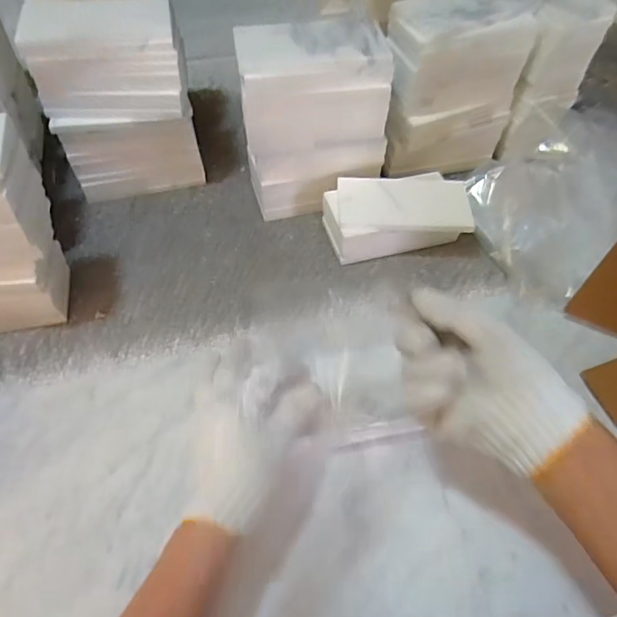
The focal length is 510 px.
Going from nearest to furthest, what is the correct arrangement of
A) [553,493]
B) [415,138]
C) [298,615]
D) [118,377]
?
[553,493], [298,615], [118,377], [415,138]

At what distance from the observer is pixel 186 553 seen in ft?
1.067

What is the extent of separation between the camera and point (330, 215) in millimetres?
601

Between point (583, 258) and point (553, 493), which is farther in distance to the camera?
point (583, 258)

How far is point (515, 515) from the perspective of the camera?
0.439m

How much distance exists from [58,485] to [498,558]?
37.3 centimetres

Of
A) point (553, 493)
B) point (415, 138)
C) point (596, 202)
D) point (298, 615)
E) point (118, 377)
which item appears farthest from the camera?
point (415, 138)

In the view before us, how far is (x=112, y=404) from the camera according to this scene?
0.486 m

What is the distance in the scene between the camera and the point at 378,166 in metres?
0.622

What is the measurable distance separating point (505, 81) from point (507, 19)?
0.077m

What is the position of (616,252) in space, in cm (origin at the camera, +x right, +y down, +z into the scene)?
(28.6, -5.2, 47.7)

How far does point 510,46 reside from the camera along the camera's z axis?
1.957ft

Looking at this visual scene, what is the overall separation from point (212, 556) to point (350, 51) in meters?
0.468

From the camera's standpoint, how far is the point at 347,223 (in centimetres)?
57.6

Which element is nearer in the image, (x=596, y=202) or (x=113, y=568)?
(x=113, y=568)

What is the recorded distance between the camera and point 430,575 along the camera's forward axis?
0.404 m

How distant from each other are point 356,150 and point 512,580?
449 mm

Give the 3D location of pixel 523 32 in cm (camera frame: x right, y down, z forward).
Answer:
(24.6, -31.7, 58.9)

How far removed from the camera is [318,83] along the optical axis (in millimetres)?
518

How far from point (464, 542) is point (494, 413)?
0.156 m

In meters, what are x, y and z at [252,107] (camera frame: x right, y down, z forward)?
(-0.058, -0.208, 0.532)

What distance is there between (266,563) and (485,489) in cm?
19.7

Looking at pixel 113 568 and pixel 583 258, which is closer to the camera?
pixel 113 568
